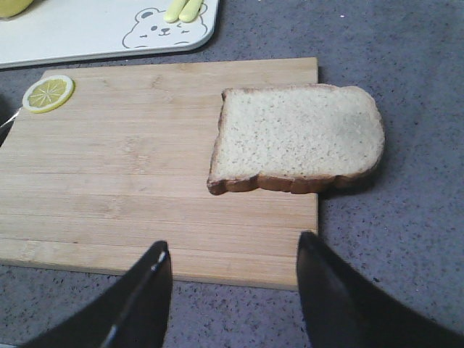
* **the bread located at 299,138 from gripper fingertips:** 190 millimeters
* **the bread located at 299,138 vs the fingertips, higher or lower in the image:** higher
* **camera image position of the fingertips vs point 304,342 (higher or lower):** higher
